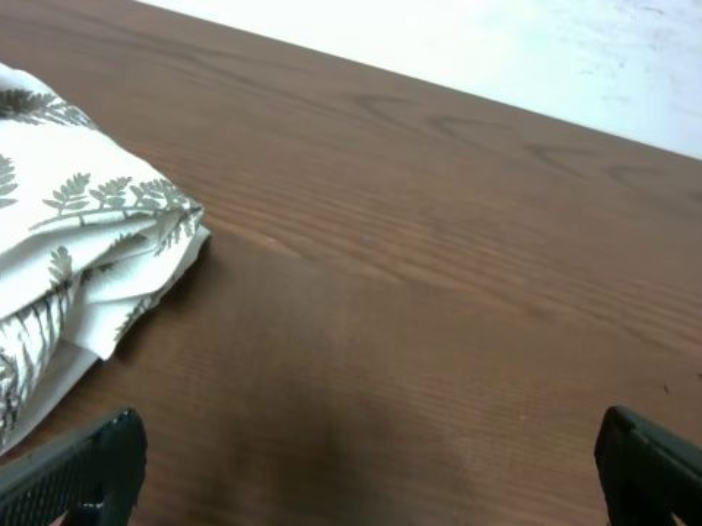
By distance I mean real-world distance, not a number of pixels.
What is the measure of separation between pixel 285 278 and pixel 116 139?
0.610ft

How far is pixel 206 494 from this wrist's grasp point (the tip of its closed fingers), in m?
0.147

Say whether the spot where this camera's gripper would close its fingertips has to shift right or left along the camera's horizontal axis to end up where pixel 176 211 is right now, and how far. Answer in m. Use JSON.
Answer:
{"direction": "left", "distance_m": 0.074}

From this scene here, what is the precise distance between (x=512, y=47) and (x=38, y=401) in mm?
556

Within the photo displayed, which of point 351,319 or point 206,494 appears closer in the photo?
point 206,494

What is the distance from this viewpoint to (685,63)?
524 millimetres

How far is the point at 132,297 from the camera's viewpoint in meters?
0.218

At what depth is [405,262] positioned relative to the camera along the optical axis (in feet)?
1.119

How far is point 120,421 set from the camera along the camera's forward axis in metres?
0.087

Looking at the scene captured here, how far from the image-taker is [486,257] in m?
0.364

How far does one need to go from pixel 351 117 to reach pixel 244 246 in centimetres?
21.8

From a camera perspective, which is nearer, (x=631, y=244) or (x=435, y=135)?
(x=631, y=244)

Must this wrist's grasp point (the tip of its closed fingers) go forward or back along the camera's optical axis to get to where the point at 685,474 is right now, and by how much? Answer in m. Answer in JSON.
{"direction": "back", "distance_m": 0.027}

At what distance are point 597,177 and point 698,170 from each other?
0.181 m

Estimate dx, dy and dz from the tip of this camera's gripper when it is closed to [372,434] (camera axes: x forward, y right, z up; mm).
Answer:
(149, 9, -55)

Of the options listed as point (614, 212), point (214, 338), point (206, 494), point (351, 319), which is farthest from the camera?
point (614, 212)

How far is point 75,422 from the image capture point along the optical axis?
218 mm

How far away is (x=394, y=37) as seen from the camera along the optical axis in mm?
551

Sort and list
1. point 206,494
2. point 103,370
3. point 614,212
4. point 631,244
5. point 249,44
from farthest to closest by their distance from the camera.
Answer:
point 249,44, point 614,212, point 631,244, point 103,370, point 206,494

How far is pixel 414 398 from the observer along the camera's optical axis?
264 mm

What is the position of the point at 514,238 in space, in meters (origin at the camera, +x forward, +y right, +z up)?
(0.389, 0.135, 0.020)

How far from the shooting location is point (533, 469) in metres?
0.248

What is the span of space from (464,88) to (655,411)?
425 mm

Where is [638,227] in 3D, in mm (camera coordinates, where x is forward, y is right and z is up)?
(445, 275, 34)

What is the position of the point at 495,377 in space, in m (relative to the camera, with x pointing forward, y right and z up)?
(0.285, 0.087, -0.070)

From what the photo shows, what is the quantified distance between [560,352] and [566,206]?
0.606 feet

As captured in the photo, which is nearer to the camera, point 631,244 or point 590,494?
point 590,494
